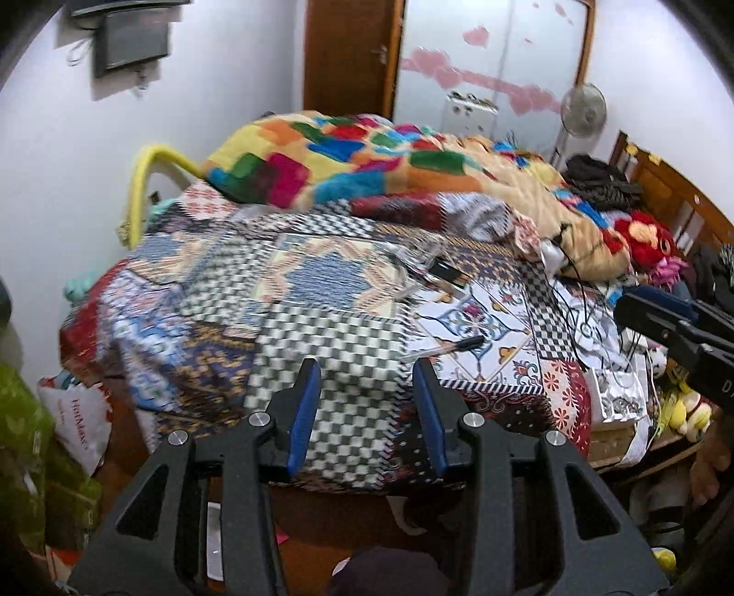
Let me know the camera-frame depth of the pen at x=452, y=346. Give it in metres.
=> The pen at x=452, y=346 sits about 0.361 metres away.
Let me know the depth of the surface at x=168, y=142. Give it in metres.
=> The surface at x=168, y=142 sits about 0.992 metres away.
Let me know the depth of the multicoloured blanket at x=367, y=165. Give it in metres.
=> The multicoloured blanket at x=367, y=165 sits about 0.670 metres away.
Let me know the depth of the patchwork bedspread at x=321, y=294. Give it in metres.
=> The patchwork bedspread at x=321, y=294 sits about 0.415 metres away.
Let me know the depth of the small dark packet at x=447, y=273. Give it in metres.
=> The small dark packet at x=447, y=273 sits about 0.429 metres away.
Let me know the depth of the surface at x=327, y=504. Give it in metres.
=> The surface at x=327, y=504 sits about 0.567 metres away.
